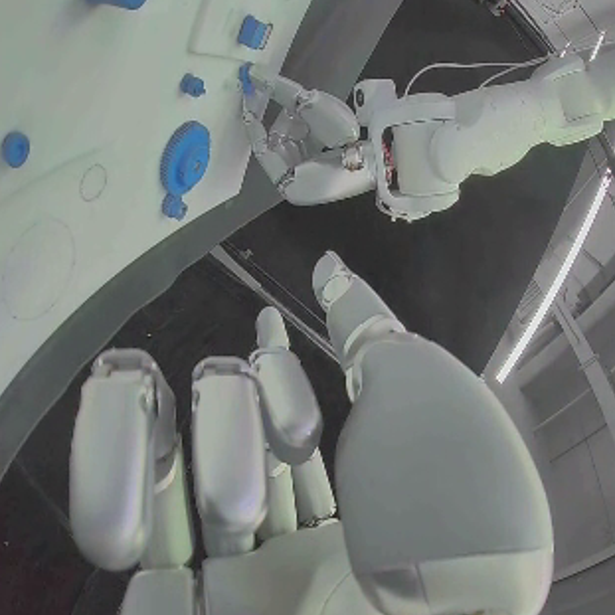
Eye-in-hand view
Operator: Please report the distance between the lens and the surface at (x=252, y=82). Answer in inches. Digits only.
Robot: 10.0
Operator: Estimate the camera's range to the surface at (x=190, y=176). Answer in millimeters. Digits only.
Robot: 250
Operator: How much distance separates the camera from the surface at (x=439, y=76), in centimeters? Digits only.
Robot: 57.7
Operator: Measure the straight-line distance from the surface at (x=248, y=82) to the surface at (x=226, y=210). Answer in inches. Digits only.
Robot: 7.8
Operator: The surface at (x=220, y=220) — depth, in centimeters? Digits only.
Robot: 42.7
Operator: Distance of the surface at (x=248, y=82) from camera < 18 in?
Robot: yes
